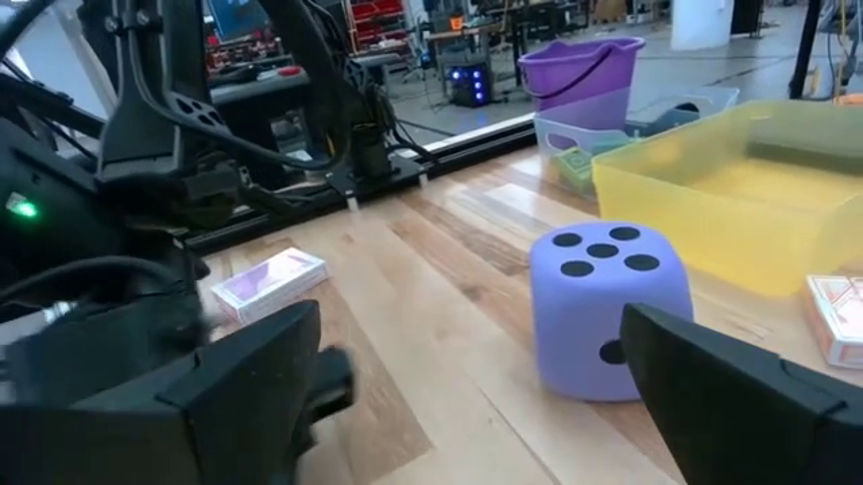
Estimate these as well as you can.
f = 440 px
The left/right displacement of the purple die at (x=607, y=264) relative to the tool tip is 0.081 meters to the right.
The axial distance from the jaws to the purple die is 0.117 meters.
